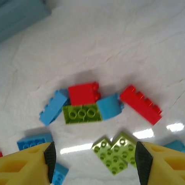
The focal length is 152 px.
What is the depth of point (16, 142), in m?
0.314
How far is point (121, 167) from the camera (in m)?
0.259
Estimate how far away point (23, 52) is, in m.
0.275
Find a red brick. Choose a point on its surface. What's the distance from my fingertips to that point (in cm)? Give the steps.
Where the fingertips would meet: pixel (95, 150), depth ≈ 9.3 cm
Red brick: pixel (140, 104), depth ≈ 21.0 cm
Ahead = object depth - fingertip depth = 21.0 - 9.3 = 11.7 cm
Right of the fingertips ≈ 6.6 cm
Down from the fingertips ≈ -1.9 cm
Total distance = √(ahead² + right² + down²) = √(11.7² + 6.6² + (-1.9)²) = 13.6 cm
